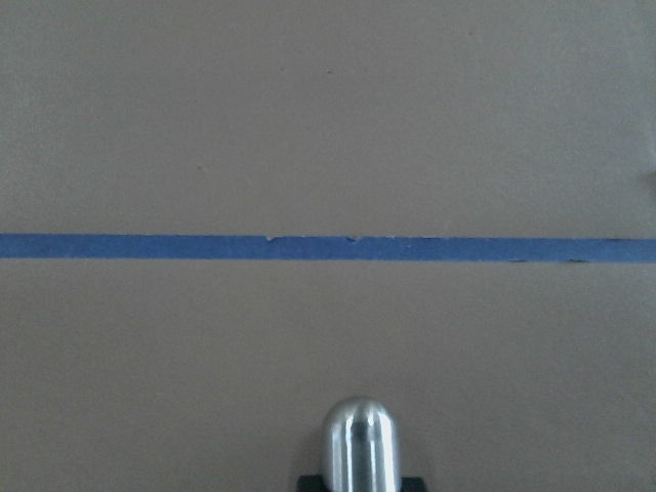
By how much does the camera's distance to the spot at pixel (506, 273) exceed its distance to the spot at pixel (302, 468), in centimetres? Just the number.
2.4

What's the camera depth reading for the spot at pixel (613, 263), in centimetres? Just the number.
18.9

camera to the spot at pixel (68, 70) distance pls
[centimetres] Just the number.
21.0

